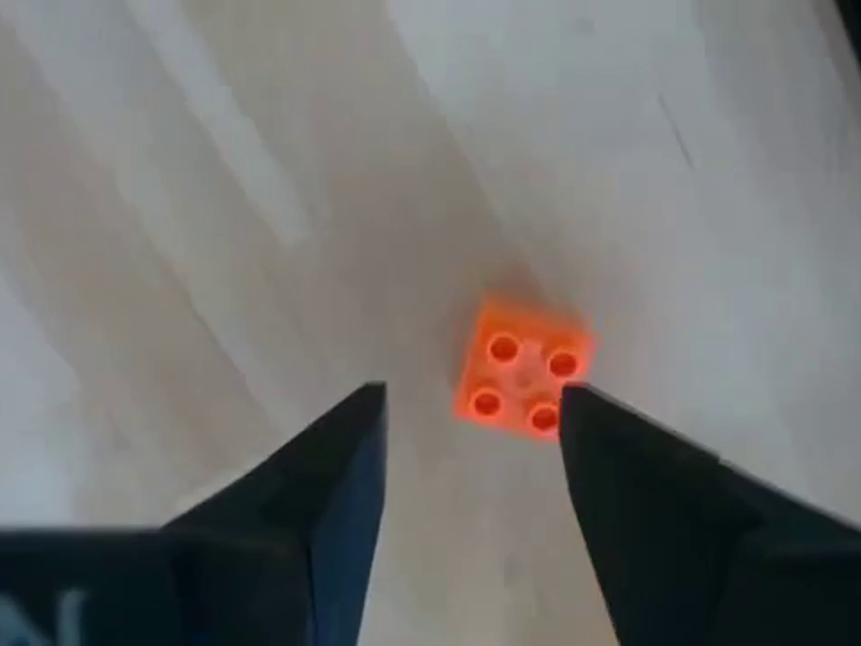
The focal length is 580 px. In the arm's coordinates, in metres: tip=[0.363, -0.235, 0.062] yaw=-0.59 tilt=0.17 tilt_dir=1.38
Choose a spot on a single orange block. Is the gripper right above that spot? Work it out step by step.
Single orange block: at (522, 370)
Going straight down, the gripper lands at: (466, 345)
Offset right in the image ≈ 0.016 m
Offset up in the image ≈ -0.007 m
Image right, in the arm's axes = (cos(yaw), sin(yaw)) = (cos(-0.59), sin(-0.59)) = (0.831, -0.556)
Image up, in the arm's axes = (-sin(yaw), cos(yaw)) = (0.556, 0.831)
Move = offset right × image right + offset up × image up = 0.016 × (0.831, -0.556) + (-0.007) × (0.556, 0.831) = (0.009, -0.015) m
Target = tip + move = (0.363, -0.235) + (0.009, -0.015) = (0.372, -0.250) m
Length of the move = √(0.009² + (-0.015)²) = 0.017 m
Lined up (within 0.02 m)? 0.017 < 0.02, so yes
